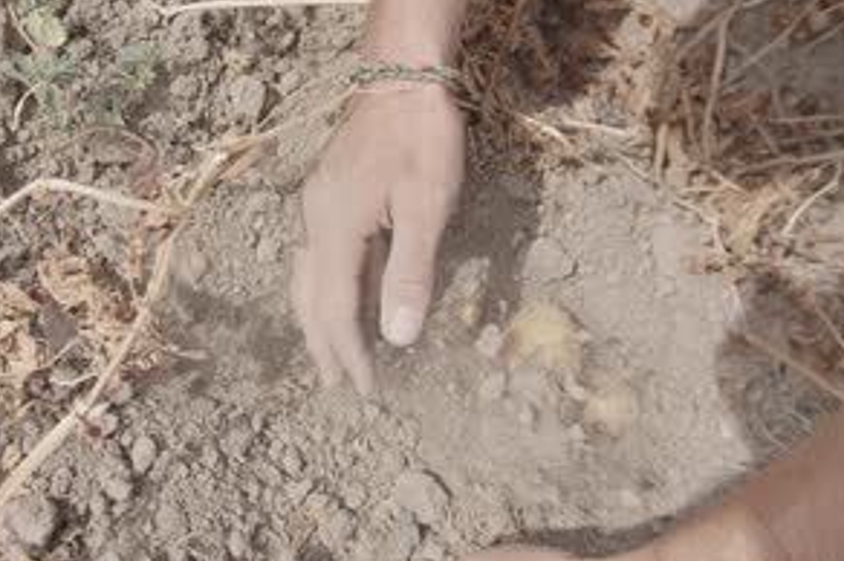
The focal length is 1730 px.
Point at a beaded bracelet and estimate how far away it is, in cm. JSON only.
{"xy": [414, 76], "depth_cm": 100.1}
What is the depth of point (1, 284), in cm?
98.7
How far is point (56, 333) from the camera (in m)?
1.00
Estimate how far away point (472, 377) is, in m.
1.06
